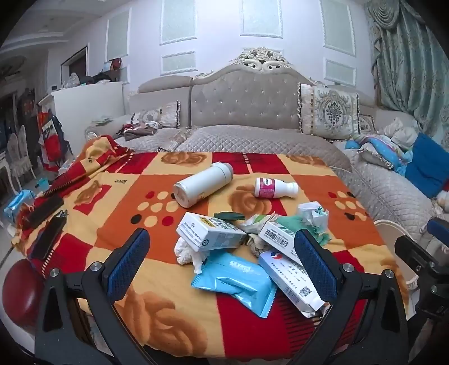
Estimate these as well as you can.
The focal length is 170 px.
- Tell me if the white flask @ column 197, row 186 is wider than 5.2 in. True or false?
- false
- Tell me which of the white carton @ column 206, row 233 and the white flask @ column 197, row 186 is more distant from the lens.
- It would be the white flask.
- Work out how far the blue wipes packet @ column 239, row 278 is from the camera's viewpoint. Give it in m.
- About 0.218 m from the camera.
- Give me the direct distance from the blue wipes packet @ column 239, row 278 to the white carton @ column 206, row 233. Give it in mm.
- Approximately 84 mm.
